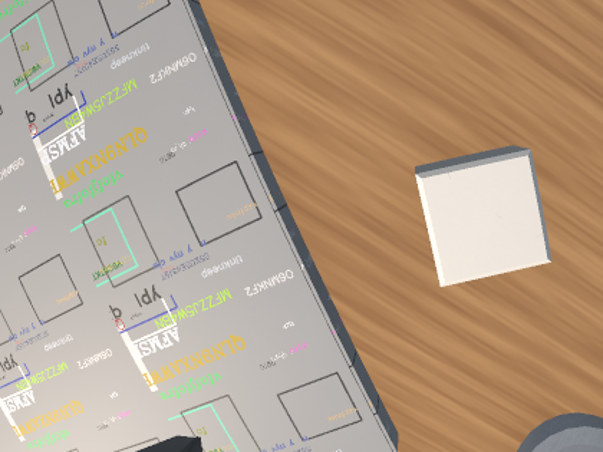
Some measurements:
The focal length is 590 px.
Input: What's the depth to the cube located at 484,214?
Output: approx. 14.2 cm
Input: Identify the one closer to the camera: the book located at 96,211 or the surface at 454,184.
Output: the surface at 454,184
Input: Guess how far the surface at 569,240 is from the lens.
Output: approx. 16.7 cm
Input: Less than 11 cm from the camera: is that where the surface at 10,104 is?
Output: no
